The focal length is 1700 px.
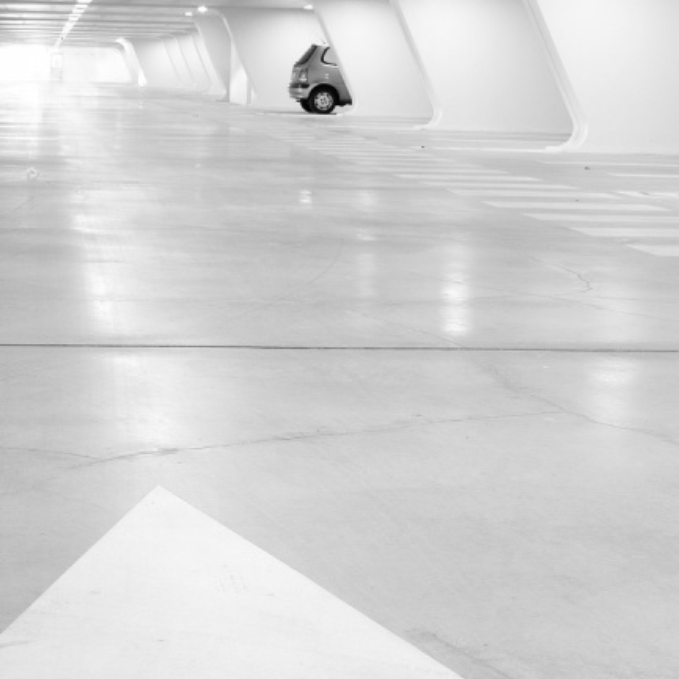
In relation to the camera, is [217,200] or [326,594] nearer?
[326,594]

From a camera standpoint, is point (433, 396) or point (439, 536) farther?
point (433, 396)

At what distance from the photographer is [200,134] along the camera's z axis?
109 ft

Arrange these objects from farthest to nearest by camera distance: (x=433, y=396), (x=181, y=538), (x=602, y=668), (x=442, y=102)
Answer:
(x=442, y=102), (x=433, y=396), (x=181, y=538), (x=602, y=668)

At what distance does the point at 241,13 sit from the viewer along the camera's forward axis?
180 ft

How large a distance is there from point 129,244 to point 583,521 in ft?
26.7

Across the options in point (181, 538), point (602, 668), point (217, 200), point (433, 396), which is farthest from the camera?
point (217, 200)

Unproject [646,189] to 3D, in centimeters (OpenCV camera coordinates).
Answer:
(393, -194, 2228)

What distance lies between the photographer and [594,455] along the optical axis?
6736 mm

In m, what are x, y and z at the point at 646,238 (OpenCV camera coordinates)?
(2.76, -0.92, 15.69)

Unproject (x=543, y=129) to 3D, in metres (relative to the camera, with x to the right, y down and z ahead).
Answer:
(4.82, -5.00, 40.92)

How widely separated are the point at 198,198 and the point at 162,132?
52.4ft

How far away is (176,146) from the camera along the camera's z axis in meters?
28.3

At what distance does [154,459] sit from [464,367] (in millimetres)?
2556

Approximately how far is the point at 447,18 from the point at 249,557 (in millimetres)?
36617

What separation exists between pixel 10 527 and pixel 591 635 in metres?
1.85

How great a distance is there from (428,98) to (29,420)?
43533mm

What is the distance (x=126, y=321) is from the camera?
31.3ft

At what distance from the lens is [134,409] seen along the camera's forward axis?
719 cm

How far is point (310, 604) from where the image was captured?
477cm

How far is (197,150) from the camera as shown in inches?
1082

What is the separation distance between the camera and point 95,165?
23.0m

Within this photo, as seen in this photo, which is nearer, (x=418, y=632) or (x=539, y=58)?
(x=418, y=632)
